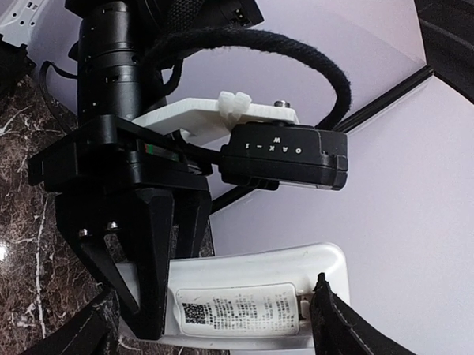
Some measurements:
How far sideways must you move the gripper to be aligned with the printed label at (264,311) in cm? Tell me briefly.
About 2.0 cm right.
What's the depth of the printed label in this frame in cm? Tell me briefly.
Roughly 10.0 cm.
